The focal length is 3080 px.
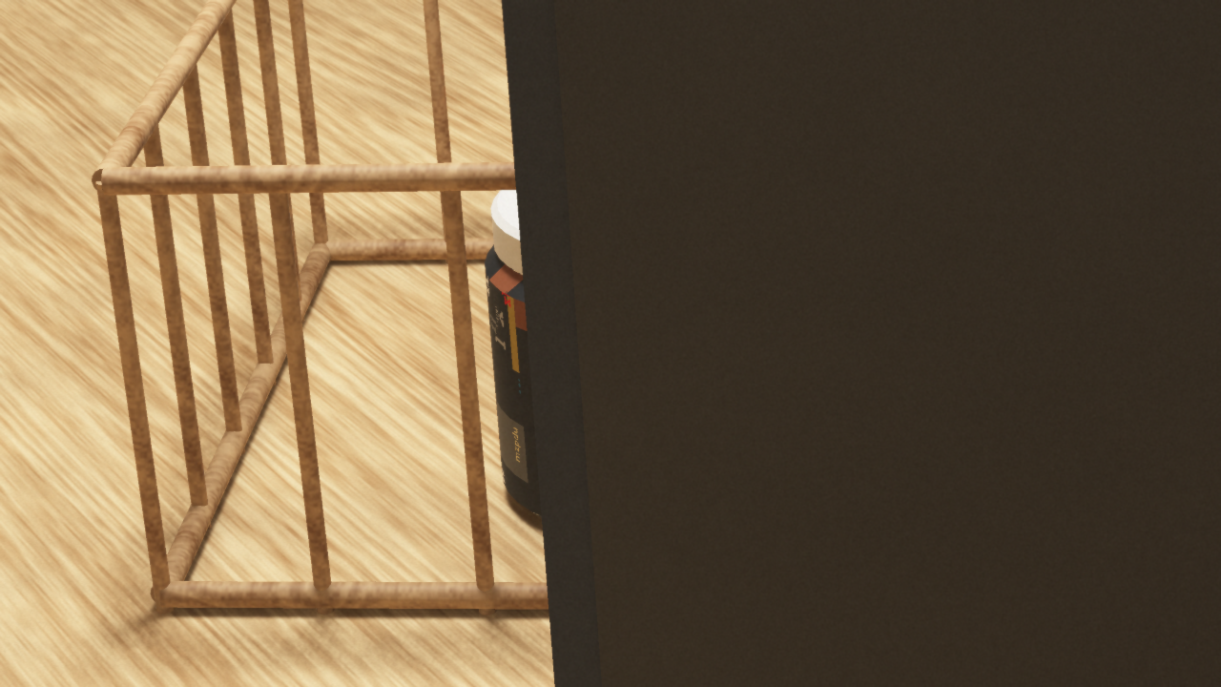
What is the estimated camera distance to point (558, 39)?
0.502 metres

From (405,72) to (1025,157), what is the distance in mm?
845

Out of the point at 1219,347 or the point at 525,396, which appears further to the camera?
the point at 525,396

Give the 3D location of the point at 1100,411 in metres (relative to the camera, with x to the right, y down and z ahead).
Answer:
(0.081, 0.011, 0.508)

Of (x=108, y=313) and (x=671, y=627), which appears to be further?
(x=108, y=313)

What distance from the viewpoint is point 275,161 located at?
1.068m

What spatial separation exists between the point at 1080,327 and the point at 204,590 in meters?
0.460

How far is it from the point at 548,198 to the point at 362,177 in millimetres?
337

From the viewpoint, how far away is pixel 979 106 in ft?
1.606

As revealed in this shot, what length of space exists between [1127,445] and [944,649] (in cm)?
5.2

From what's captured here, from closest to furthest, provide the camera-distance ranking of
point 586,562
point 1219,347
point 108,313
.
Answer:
point 1219,347 → point 586,562 → point 108,313

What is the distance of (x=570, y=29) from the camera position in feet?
1.641

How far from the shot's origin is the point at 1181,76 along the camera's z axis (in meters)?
0.480

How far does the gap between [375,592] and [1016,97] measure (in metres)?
0.452

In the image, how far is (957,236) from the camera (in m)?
0.500

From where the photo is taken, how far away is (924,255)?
0.503 meters

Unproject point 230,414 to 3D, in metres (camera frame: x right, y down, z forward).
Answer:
(-0.123, 0.023, 0.999)

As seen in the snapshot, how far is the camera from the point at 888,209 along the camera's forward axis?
501 mm

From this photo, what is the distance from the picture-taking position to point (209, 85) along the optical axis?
1.317 meters

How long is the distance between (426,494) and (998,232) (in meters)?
0.495

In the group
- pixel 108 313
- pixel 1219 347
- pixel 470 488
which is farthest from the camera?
pixel 108 313

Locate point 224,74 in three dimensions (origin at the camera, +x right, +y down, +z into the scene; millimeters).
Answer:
(-125, -87, 1002)

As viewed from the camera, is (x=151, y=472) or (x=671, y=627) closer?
(x=671, y=627)
